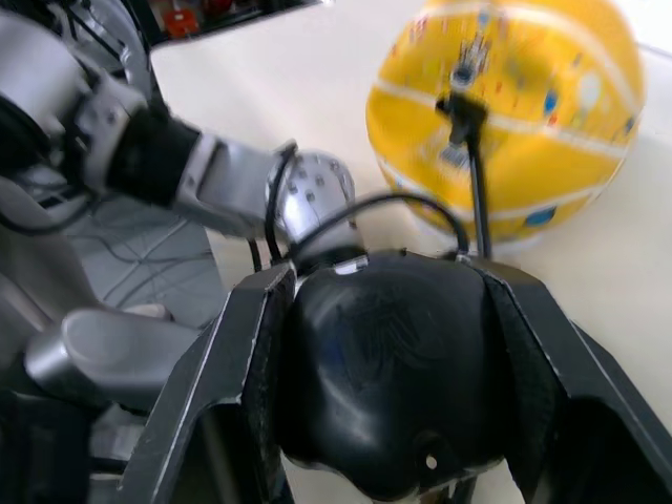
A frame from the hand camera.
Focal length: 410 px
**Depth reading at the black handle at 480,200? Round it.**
23 cm.

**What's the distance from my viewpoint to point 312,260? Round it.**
23 cm.

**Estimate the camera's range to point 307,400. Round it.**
7 cm.

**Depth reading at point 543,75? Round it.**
23 cm.

